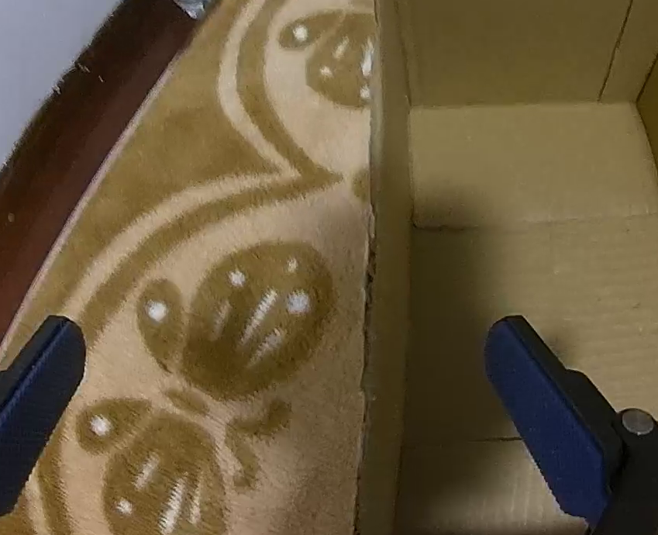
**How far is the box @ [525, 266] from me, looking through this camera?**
About 20.3 cm.

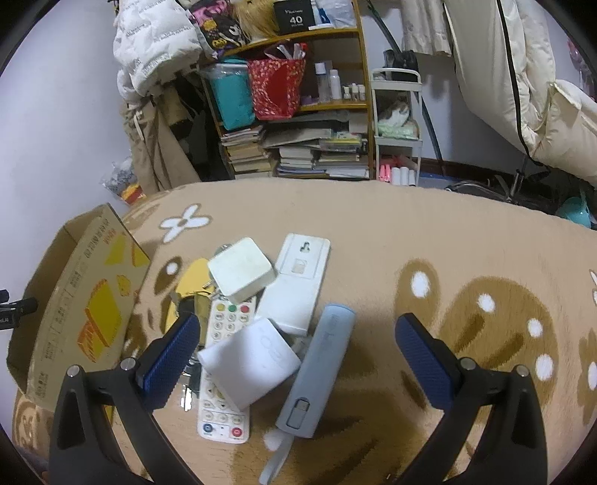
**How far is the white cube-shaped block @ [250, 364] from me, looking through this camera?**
About 14.3 cm.

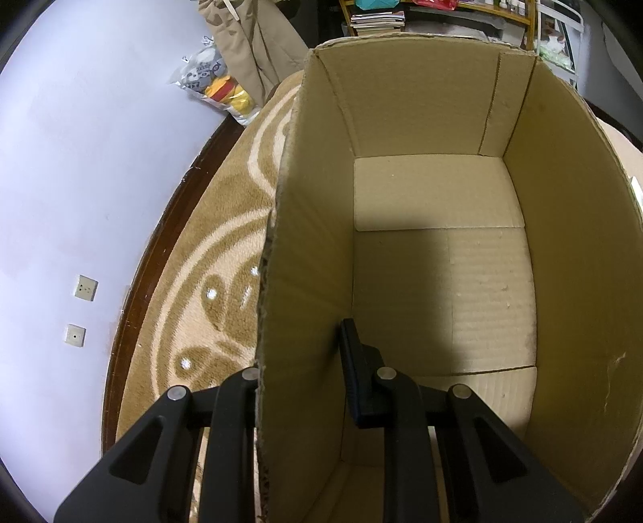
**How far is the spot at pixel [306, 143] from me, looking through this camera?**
About 8.6 cm.

